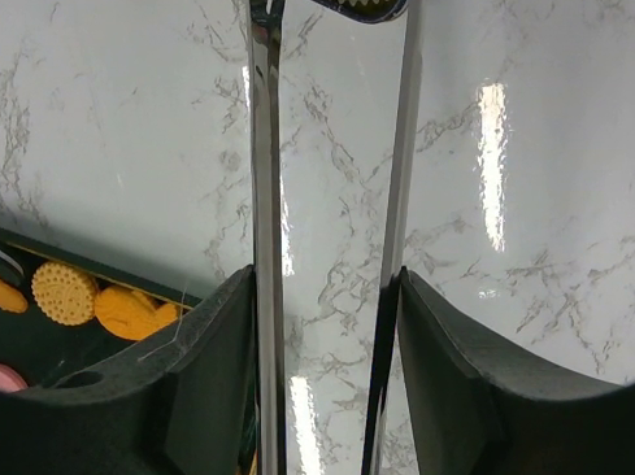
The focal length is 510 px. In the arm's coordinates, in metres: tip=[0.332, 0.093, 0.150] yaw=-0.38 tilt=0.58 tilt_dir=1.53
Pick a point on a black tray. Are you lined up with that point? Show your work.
Black tray: at (392, 7)
Going straight down, the gripper lands at: (381, 171)
Error right in the image ~ 0.009 m
Error up in the image ~ 0.080 m
Image right, in the arm's axes = (cos(yaw), sin(yaw)) = (cos(-0.38), sin(-0.38)) = (0.929, -0.371)
Image up, in the arm's axes = (-sin(yaw), cos(yaw)) = (0.371, 0.929)
Move = error right * image right + error up * image up = 0.009 * (0.929, -0.371) + 0.080 * (0.371, 0.929) = (0.038, 0.071) m
Target = tip + move = (0.332, 0.093) + (0.038, 0.071) = (0.370, 0.164) m
Distance to move = sqrt(0.038**2 + 0.071**2) = 0.081 m
Lined up (within 0.02 m)? 0.081 >= 0.02, so no
